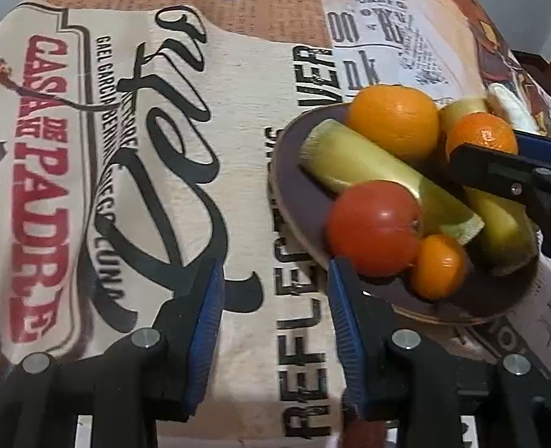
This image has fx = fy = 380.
Let me know the depth of the surface at 439,404. Depth: 60 mm.
distance from camera to the surface at 314,408? Looks like 164 mm.
Distance of the surface at 71,72 from camera < 400 mm? Yes or no? yes
So how far is the surface at 297,431 from the surface at 110,340? Around 95 mm.
Tell me the distance from the viewpoint to the surface at 297,431. 156 mm or so.
Of the surface at 110,340 and the surface at 530,180, which has the smaller depth? The surface at 530,180, by the look of it.
How far is the surface at 269,232 from me, looking through this camera? It's 213 mm away.
Distance of the surface at 530,180 relative to the surface at 269,232? They're about 140 mm apart.
